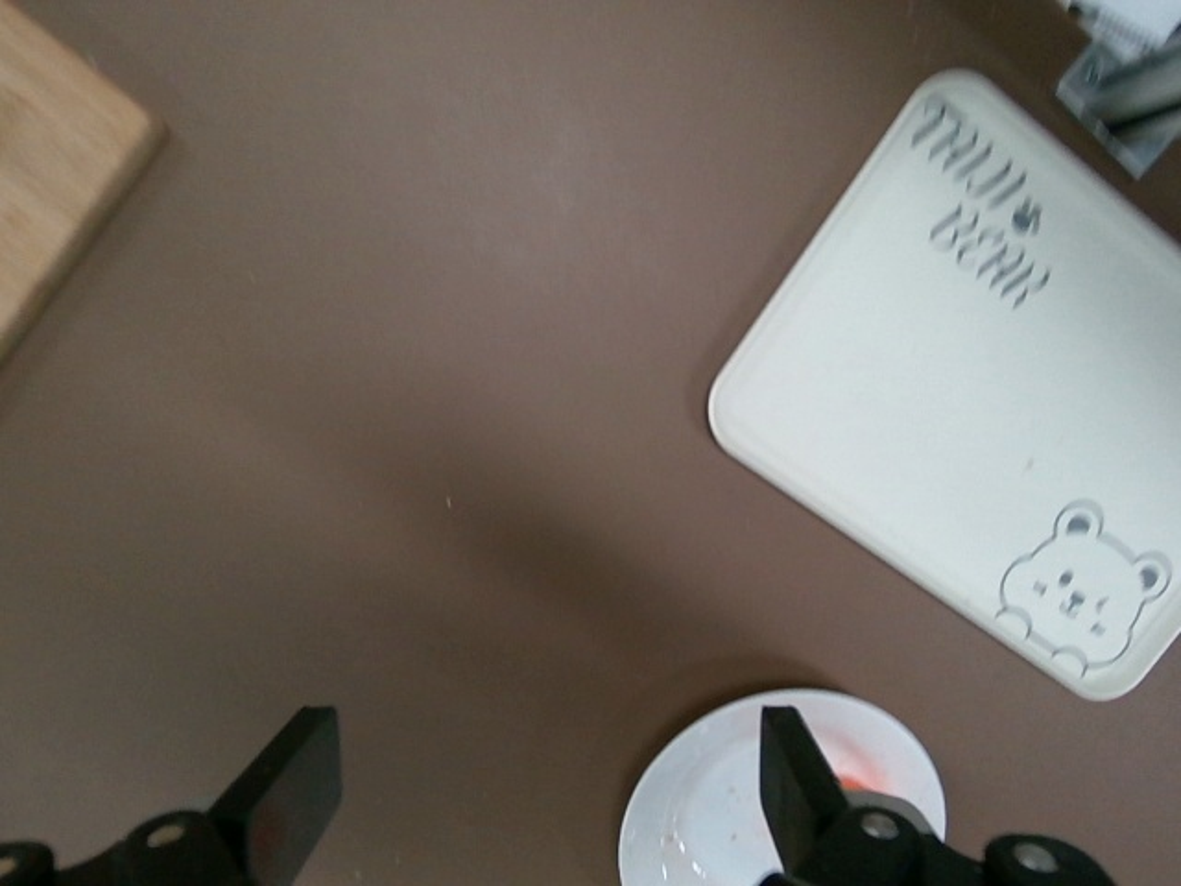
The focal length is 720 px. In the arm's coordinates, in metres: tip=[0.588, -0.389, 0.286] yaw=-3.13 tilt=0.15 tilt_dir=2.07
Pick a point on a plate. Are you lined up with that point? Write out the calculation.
Plate: pixel (694, 829)
Where the gripper would land: (545, 446)
Error right in the picture ≈ 0.094 m
Error up in the picture ≈ -0.274 m
Picture right, in the arm's axes = (cos(yaw), sin(yaw)) = (cos(-3.13), sin(-3.13)) = (-1.000, -0.012)
Picture up, in the arm's axes = (-sin(yaw), cos(yaw)) = (0.012, -1.000)
Move = error right × picture right + error up × picture up = 0.094 × (-1.000, -0.012) + (-0.274) × (0.012, -1.000) = (-0.097, 0.273) m
Target = tip + move = (0.588, -0.389) + (-0.097, 0.273) = (0.491, -0.116) m
Length of the move = √((-0.097)² + 0.273²) = 0.290 m
Lined up (within 0.02 m)? 0.290 ≥ 0.02, so no
